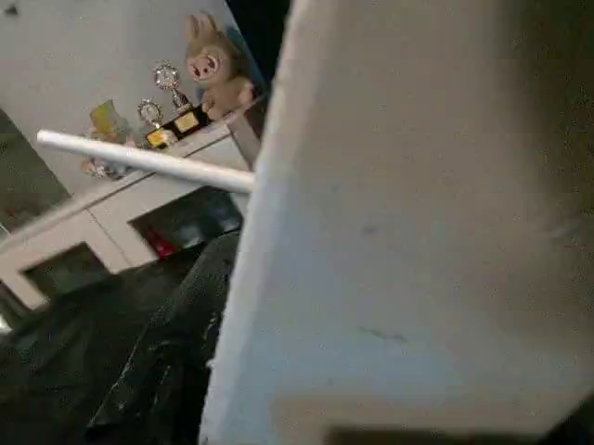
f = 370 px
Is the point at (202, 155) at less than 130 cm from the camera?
yes
